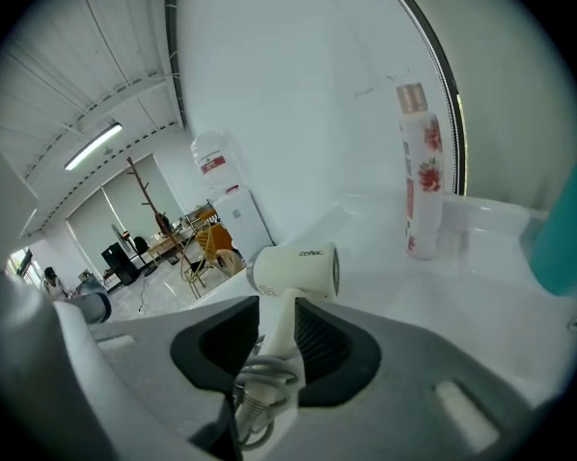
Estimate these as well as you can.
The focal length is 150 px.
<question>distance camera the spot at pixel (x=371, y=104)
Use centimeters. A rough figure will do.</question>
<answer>19 cm.</answer>
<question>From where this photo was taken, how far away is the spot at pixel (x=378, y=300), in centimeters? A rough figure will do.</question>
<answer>18 cm.</answer>
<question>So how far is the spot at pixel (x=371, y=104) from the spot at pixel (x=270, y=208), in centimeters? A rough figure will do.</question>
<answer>77 cm.</answer>
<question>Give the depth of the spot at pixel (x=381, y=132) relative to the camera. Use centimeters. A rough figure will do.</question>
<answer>21 cm.</answer>
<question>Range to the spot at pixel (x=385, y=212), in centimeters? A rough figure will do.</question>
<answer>28 cm.</answer>
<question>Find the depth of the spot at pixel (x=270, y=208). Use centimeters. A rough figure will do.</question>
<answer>91 cm.</answer>
